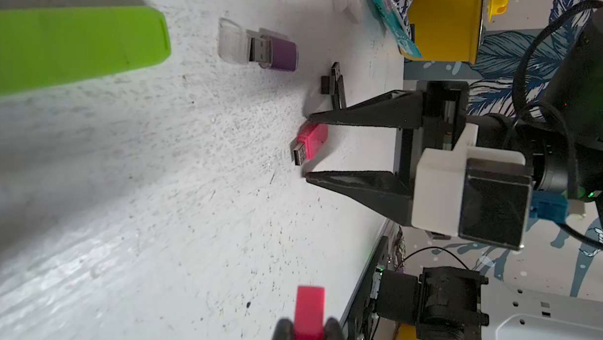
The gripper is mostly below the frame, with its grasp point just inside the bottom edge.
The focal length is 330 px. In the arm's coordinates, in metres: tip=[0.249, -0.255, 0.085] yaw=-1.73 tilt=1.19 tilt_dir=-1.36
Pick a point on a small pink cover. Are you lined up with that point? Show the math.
Small pink cover: pixel (309, 311)
Spot straight below the gripper: (134, 281)
Gap right in the image ≈ 0.000 m
Gap up in the image ≈ 0.006 m, ignoring height (the point only appears below the landing spot because of the viewpoint)
Image right, in the arm's axes = (cos(yaw), sin(yaw)) = (cos(-1.73), sin(-1.73)) = (-0.159, -0.987)
Image up, in the arm's axes = (-sin(yaw), cos(yaw)) = (0.987, -0.159)
Move = gap right × image right + gap up × image up = 0.000 × (-0.159, -0.987) + 0.006 × (0.987, -0.159) = (0.006, -0.001) m
Goal = tip + move = (0.249, -0.255) + (0.006, -0.001) = (0.255, -0.256) m
Distance to move = √(0.006² + (-0.001)²) = 0.006 m
Lined up (within 0.02 m)? 0.006 < 0.02, so yes
